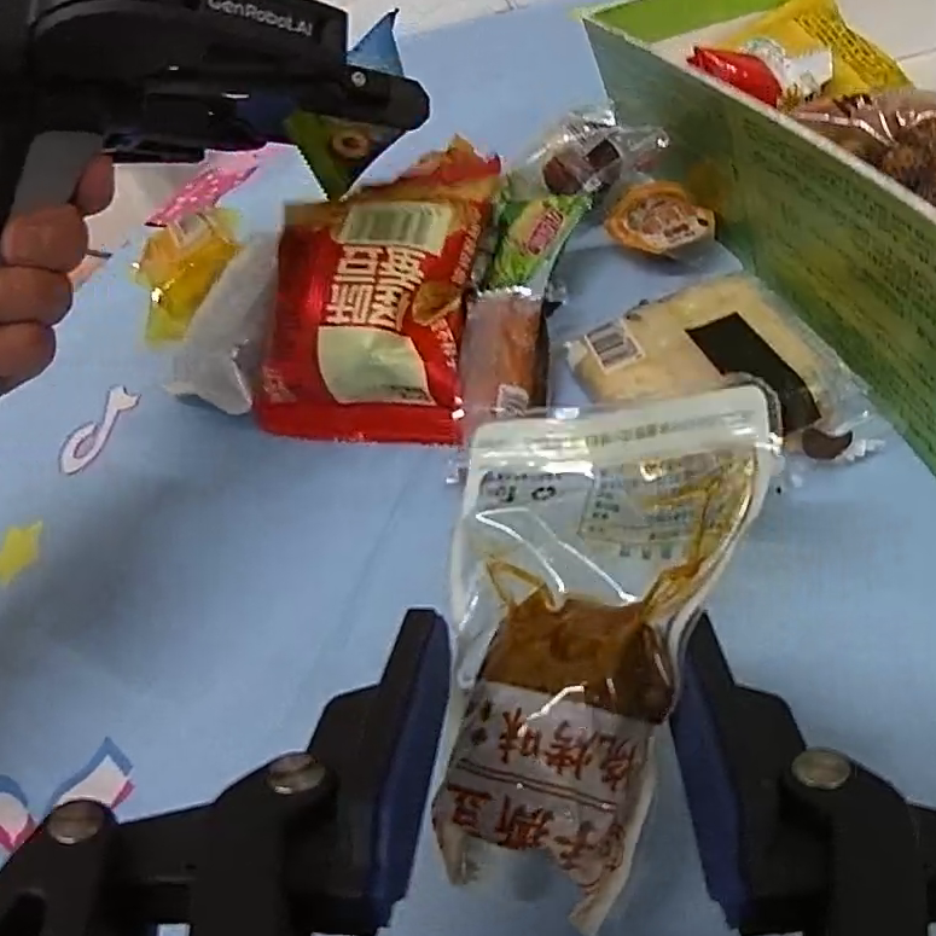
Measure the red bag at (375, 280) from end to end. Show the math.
Physical size ≈ 9.0 cm
Edges: (349, 441), (393, 180)
Apparent size = √((393 − 349)² + (441 − 180)²) = 265 px
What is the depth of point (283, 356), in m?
0.236
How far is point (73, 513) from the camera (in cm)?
27.4
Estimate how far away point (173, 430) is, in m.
0.288
